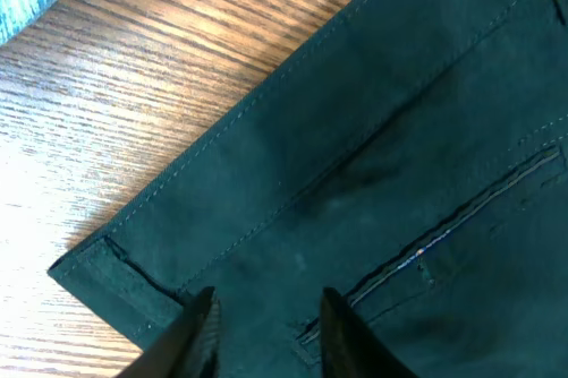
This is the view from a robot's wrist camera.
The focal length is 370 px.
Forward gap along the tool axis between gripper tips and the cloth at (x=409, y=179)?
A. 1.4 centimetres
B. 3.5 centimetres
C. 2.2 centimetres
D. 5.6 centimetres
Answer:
D.
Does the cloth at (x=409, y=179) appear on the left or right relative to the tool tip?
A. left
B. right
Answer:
B.
